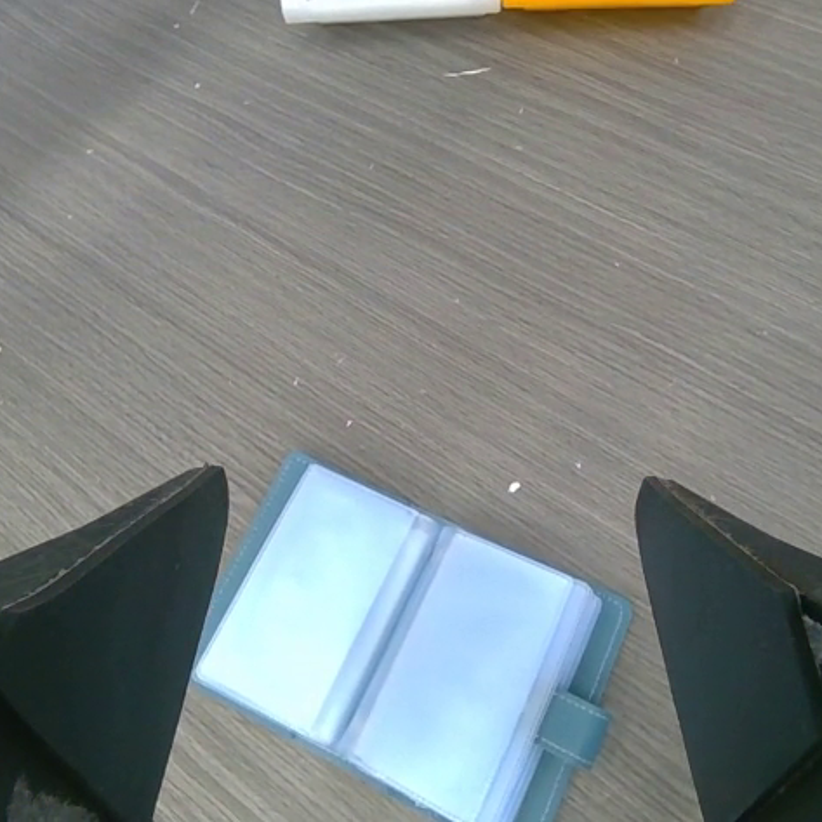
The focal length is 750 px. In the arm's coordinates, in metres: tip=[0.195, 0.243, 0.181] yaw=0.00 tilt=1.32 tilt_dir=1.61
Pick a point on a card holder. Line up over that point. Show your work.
Card holder: at (405, 647)
Spot straight below the gripper: (488, 619)
Offset right in the image: about -0.032 m
Offset up in the image: about -0.010 m
Image right, in the arm's axes = (cos(yaw), sin(yaw)) = (cos(0.00), sin(0.00)) = (1.000, 0.000)
Image up, in the arm's axes = (-sin(yaw), cos(yaw)) = (0.000, 1.000)
Move = offset right * image right + offset up * image up = -0.032 * (1.000, 0.000) + (-0.010) * (0.000, 1.000) = (-0.032, -0.010) m
New position = tip + move = (0.195, 0.243) + (-0.032, -0.010) = (0.163, 0.233) m
Length of the move = sqrt((-0.032)^2 + (-0.010)^2) = 0.034 m
Already lined up (within 0.02 m)? 0.034 >= 0.02, so no
